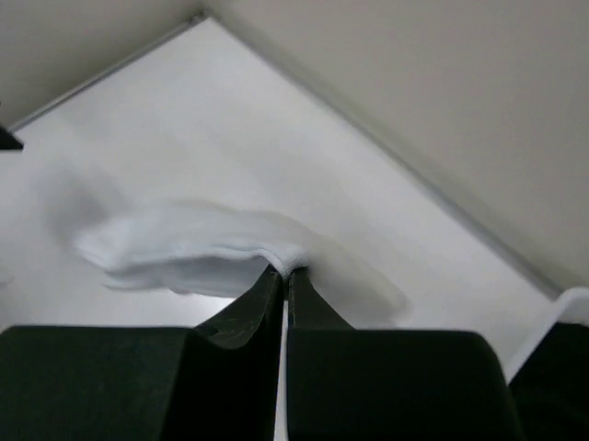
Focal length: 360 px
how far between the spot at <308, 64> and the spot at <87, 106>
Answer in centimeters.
44.4 centimeters

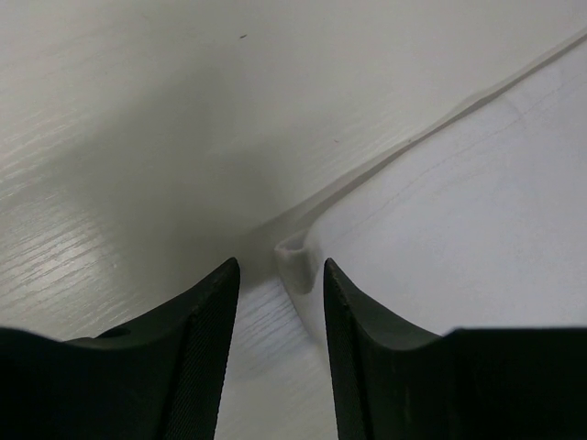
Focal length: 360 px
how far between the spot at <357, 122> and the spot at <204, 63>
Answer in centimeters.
6.7 centimeters

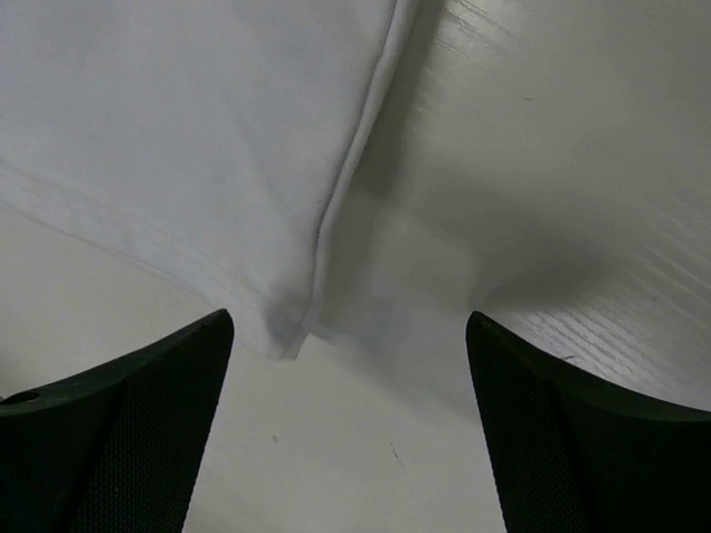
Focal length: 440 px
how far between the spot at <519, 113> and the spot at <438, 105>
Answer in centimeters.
2.3 centimeters

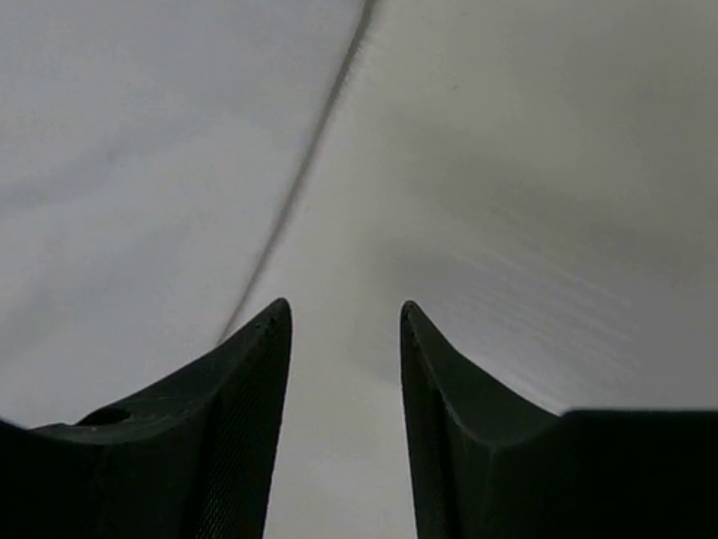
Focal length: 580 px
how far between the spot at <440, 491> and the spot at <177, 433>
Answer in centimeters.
3.3 centimeters

